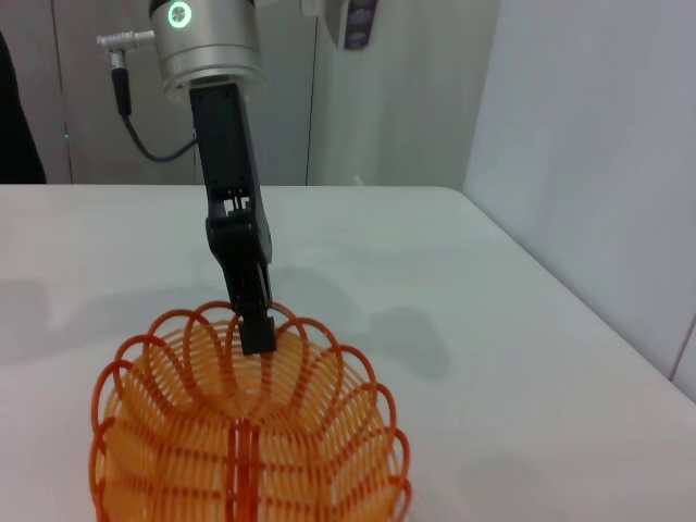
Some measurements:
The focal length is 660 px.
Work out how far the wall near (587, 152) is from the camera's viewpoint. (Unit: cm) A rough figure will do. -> It's 66 centimetres away.
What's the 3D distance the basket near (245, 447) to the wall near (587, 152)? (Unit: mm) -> Roughly 455 millimetres.
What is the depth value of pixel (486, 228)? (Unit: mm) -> Estimated at 811 millimetres.
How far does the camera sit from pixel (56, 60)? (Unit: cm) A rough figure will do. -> 151 centimetres or so.
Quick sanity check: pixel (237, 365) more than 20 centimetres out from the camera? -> yes
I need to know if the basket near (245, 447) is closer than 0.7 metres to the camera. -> yes
